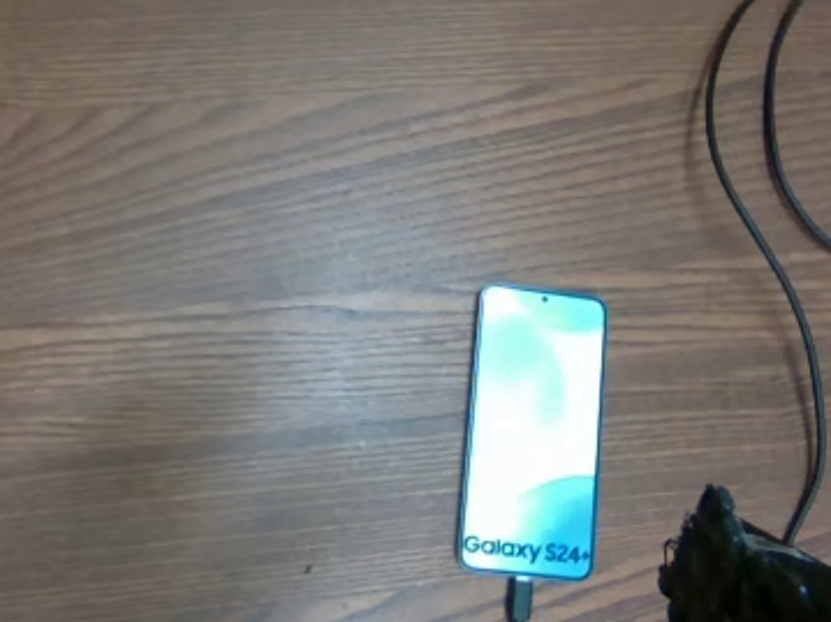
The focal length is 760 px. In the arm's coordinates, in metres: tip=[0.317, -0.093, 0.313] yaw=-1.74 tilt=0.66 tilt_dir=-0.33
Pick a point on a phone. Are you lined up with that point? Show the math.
Phone: at (528, 502)
Where the gripper would land if lowered straight down: (255, 455)
Gap right in the picture ~ 0.149 m
Gap up in the picture ~ -0.025 m
Picture right, in the arm's axes = (cos(yaw), sin(yaw)) = (cos(-1.74), sin(-1.74)) = (-0.168, -0.986)
Picture up, in the arm's axes = (-sin(yaw), cos(yaw)) = (0.986, -0.168)
Move = gap right * picture right + gap up * picture up = 0.149 * (-0.168, -0.986) + (-0.025) * (0.986, -0.168) = (-0.050, -0.143) m
New position = tip + move = (0.317, -0.093) + (-0.050, -0.143) = (0.267, -0.236) m
Length of the move = sqrt((-0.050)**2 + (-0.143)**2) = 0.151 m
Lined up (within 0.02 m)? 0.151 >= 0.02, so no
